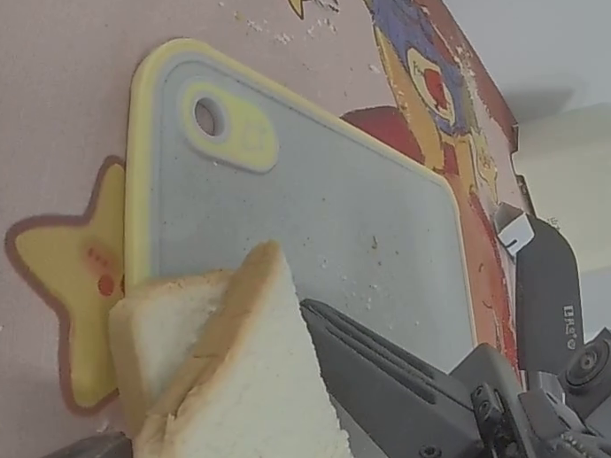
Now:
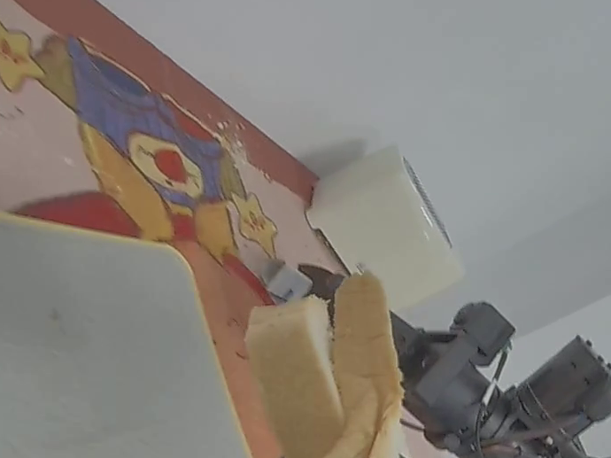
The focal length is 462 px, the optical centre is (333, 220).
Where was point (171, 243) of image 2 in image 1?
[444, 175]
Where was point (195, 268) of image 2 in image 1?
[459, 206]
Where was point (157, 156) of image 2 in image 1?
[426, 76]
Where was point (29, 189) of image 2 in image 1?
[348, 95]
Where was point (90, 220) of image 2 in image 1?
[395, 140]
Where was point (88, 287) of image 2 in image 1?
[397, 216]
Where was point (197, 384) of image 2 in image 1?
[461, 330]
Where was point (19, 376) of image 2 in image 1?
[355, 316]
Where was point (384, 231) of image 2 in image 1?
[587, 192]
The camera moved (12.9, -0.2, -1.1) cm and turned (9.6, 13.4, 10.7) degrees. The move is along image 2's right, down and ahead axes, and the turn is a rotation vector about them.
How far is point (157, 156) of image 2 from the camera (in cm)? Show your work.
Same point in image 1: (426, 76)
Lens distortion: too large to triangulate
Depth by eye ≈ 39.8 cm
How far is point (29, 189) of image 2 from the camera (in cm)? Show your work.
Same point in image 1: (348, 95)
Lens distortion: too large to triangulate
Depth by eye ≈ 25.1 cm
